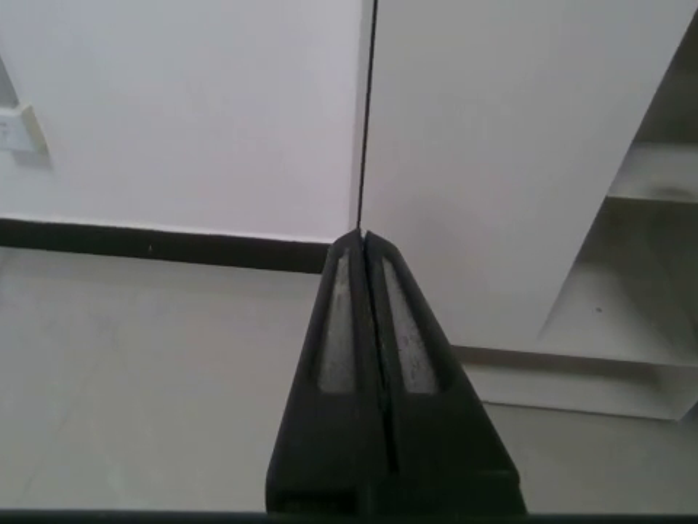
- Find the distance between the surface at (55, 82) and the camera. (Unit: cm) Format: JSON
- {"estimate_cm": 64}
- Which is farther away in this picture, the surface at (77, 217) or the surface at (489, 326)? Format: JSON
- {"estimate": "surface at (77, 217)"}
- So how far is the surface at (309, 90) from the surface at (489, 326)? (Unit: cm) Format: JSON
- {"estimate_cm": 39}
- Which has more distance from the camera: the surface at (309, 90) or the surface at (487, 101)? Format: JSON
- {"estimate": "surface at (309, 90)"}
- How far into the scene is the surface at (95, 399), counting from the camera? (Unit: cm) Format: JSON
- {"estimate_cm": 63}
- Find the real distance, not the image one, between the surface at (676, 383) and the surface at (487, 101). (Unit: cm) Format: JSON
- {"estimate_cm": 53}
